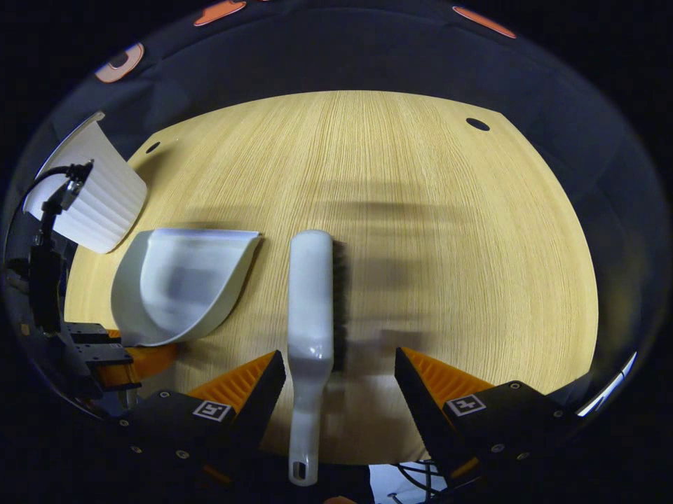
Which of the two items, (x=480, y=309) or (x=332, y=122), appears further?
(x=332, y=122)

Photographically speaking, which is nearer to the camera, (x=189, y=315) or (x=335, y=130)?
(x=189, y=315)

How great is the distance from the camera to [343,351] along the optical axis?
16.5 centimetres

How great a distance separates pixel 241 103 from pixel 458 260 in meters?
0.545

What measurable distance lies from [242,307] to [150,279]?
0.481ft

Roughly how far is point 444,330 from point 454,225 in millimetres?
114

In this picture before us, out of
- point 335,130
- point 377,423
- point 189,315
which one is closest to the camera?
point 377,423

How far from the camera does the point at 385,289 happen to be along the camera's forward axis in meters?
0.183

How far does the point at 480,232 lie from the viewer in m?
0.197

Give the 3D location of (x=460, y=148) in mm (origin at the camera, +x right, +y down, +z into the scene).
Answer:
(178, -168, 253)

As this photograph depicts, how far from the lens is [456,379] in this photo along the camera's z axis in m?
0.083

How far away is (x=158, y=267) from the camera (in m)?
0.209

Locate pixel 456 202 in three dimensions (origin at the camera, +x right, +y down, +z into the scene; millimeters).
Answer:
(130, -61, 213)

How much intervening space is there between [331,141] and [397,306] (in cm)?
24.3

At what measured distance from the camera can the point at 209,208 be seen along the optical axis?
0.768 feet

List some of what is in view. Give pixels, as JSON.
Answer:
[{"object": "broom", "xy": [309, 329]}]

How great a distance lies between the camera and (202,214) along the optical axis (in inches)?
9.12

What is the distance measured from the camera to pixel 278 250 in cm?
20.4
